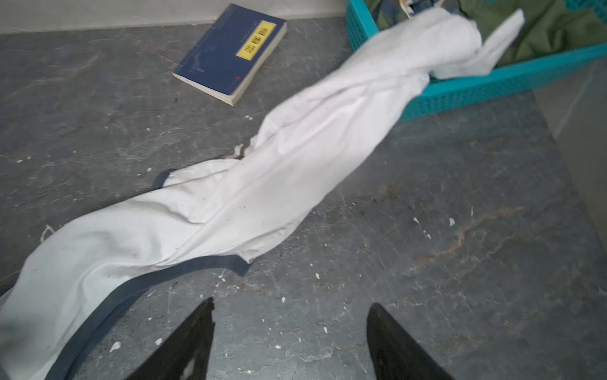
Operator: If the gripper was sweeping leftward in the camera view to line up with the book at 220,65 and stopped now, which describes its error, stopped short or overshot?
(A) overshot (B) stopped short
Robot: B
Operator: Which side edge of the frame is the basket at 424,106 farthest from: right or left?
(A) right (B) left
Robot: B
